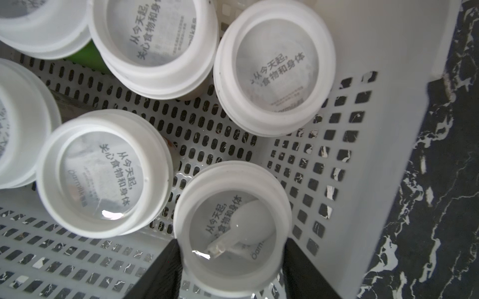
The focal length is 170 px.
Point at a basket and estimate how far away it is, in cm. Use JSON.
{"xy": [336, 164], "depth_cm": 9.5}
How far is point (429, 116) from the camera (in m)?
0.189
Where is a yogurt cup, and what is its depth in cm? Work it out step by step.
Location: (275, 61)
Edges: (221, 40), (328, 93)
Apparent span = √((328 − 221)² + (93 − 40)²) = 119 px
True span ≈ 6.8 cm
Depth = focal length × true span / apparent span = 170 × 6.8 / 119 = 9.7 cm
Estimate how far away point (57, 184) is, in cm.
9.7
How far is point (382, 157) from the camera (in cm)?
7.9
